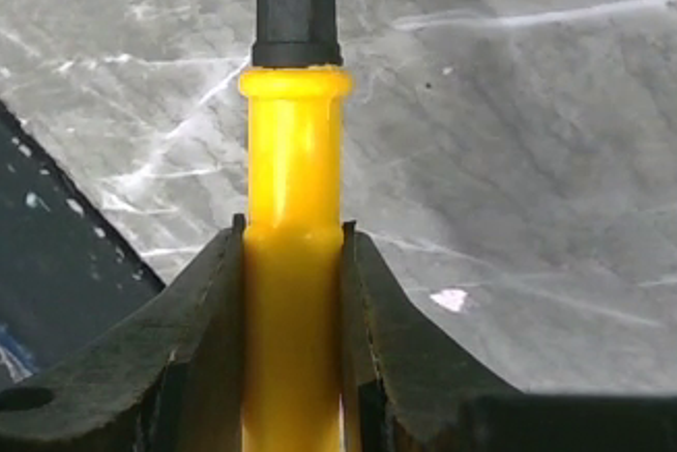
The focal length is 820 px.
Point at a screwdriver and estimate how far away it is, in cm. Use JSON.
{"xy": [295, 81], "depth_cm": 13.1}
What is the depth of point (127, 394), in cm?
7.6
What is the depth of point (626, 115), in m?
0.187
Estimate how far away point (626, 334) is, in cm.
22.0
